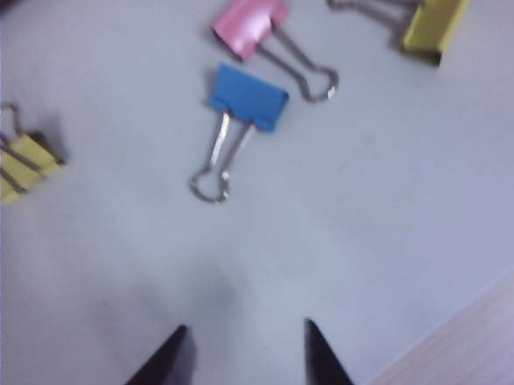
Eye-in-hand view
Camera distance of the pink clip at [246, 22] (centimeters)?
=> 14.4
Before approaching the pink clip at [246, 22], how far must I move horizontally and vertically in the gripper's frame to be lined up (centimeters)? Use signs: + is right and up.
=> -0.6, +5.8
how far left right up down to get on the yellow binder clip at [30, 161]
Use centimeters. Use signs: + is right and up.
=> -8.5, +1.4
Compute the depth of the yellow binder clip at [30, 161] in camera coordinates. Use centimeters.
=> 14.5
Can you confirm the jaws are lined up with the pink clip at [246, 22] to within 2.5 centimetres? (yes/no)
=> No.
